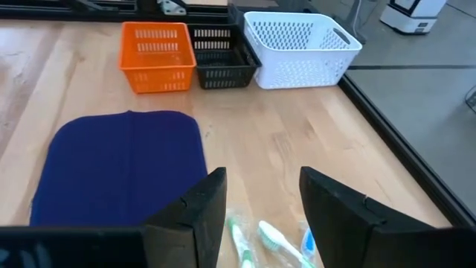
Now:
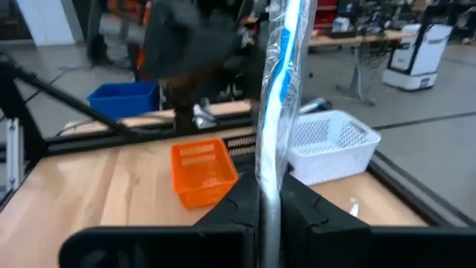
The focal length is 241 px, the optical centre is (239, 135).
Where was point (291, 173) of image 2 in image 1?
[259, 71]
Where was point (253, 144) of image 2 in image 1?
[223, 39]
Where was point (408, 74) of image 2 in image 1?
[409, 14]
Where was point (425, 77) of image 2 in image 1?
[423, 21]
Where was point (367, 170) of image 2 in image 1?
[338, 85]
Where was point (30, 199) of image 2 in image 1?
out of view
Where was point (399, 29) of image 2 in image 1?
out of view
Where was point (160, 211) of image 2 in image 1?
[105, 92]
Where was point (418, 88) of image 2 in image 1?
[413, 32]
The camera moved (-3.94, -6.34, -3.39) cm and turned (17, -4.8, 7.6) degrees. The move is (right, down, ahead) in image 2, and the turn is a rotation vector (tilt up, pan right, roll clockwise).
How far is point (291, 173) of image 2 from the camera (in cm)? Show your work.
Same point in image 1: (259, 71)
Lens distortion: small
Without the rotation = (259, 71) rotated by (-17, 4.8, -7.6) degrees = (275, 140)
Parallax in y = 140 − 173 = -33 px
Pixels from centre = 140 − 135 = 5 px
Depth = (focal length × move down − pixels from centre × move ahead) / parallax = (241 × (-6.34) − 5 × (-3.39)) / (-33) = (-1527.94 − (-16.95)) / (-33) = -1510.99 / (-33) = 45.8 cm
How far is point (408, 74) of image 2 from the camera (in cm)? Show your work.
Same point in image 1: (409, 14)
Lens distortion: small
Without the rotation = (409, 14) rotated by (-17, 4.8, -7.6) degrees = (407, 69)
Parallax in y = 69 − 74 = -5 px, too small to triangulate
Depth by eye ≈ 308.9 cm
